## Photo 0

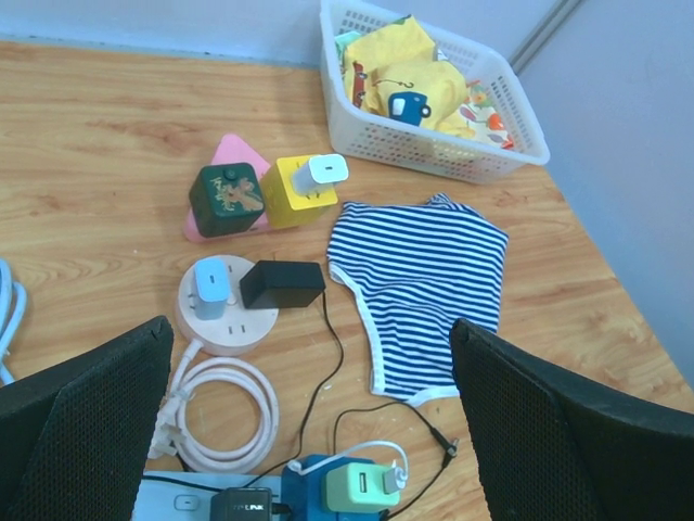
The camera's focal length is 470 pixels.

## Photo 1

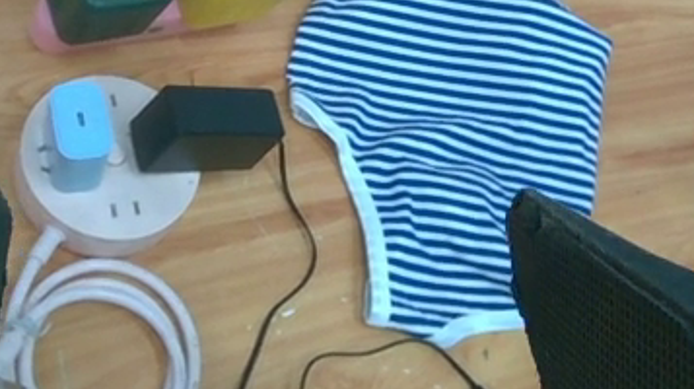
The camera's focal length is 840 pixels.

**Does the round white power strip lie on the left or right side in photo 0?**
left

